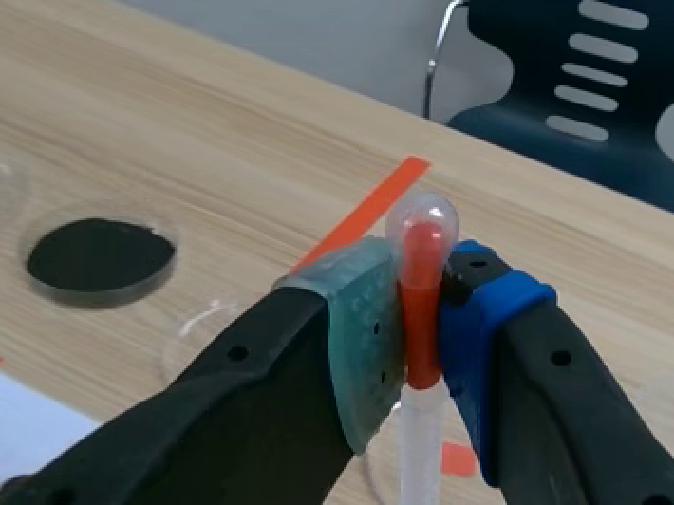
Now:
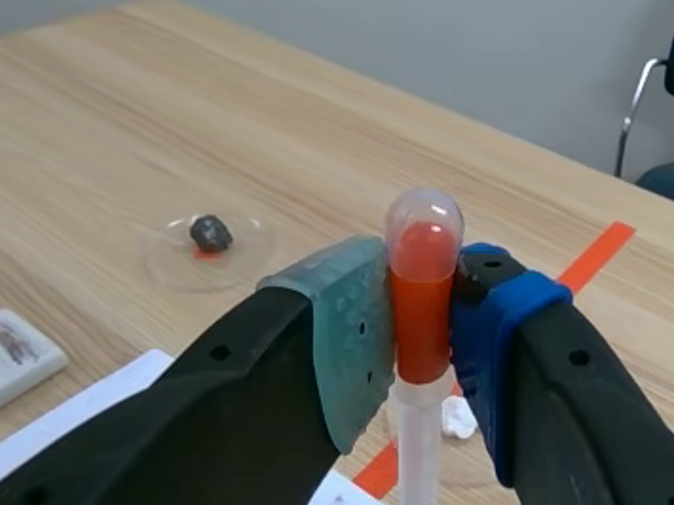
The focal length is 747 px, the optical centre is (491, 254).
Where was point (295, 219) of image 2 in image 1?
[54, 163]
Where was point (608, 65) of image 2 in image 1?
[411, 6]
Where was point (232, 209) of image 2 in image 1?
out of view
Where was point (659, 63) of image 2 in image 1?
[462, 4]
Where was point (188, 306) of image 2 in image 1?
out of view
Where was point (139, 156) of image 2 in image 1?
out of view
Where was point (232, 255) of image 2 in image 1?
out of view
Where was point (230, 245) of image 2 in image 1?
out of view
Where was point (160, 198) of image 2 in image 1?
out of view
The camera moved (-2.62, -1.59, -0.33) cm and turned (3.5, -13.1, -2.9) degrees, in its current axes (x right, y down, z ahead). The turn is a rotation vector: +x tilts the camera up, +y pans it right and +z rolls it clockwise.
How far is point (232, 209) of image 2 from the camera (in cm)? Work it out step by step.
Same point in image 1: out of view, so can't triangulate
Estimated depth ≈ 58.1 cm
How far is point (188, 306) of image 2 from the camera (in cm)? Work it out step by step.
Same point in image 1: out of view, so can't triangulate
Estimated depth ≈ 49.1 cm
